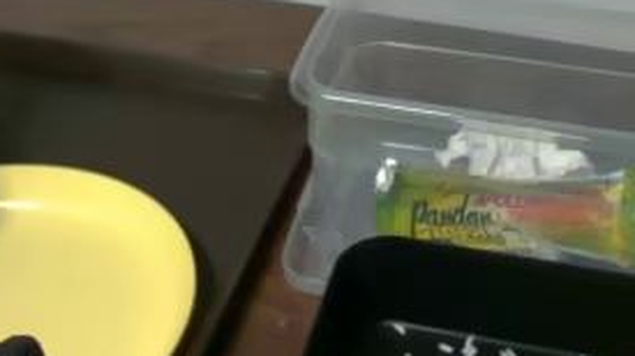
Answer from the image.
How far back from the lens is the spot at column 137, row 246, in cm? 36.0 cm
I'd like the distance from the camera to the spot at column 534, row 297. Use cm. 30.2 cm
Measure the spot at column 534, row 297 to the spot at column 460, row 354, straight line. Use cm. 3.9 cm
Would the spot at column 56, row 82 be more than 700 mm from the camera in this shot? no
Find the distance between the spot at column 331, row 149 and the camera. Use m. 0.319 m
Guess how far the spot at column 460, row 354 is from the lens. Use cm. 31.0 cm
